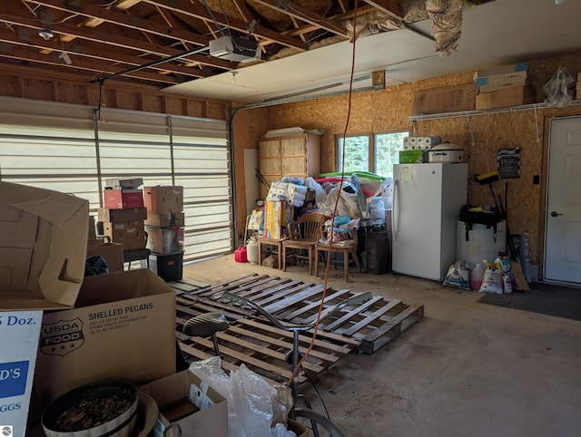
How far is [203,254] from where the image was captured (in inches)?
289

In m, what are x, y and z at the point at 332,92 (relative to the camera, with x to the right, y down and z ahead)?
(0.67, -2.02, 6.35)

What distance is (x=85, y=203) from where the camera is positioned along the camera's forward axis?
1.16 m

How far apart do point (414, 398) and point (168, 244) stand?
4.08 m

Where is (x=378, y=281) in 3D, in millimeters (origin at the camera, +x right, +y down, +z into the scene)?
(1225, 883, 5578)

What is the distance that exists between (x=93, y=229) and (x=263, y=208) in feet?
11.5

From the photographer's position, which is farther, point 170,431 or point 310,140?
point 310,140

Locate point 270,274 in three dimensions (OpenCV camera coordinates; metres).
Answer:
(-0.31, 0.85, 6.10)

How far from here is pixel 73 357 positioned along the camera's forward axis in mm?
1143

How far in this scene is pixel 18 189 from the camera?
1.12 metres

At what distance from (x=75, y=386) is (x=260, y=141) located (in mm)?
7111

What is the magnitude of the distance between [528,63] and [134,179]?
5.40 metres

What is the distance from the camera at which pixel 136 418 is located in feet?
3.43

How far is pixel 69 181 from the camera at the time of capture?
18.2 feet

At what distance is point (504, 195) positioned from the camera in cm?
557

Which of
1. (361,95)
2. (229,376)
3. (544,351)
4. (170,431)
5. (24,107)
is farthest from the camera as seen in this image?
(361,95)

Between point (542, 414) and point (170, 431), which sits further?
point (542, 414)

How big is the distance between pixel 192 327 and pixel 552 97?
511 centimetres

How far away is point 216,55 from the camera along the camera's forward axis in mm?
3443

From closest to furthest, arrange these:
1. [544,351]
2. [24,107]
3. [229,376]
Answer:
1. [229,376]
2. [544,351]
3. [24,107]

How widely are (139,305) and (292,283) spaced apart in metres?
4.12

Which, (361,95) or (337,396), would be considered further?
(361,95)

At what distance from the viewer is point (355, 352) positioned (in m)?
3.43
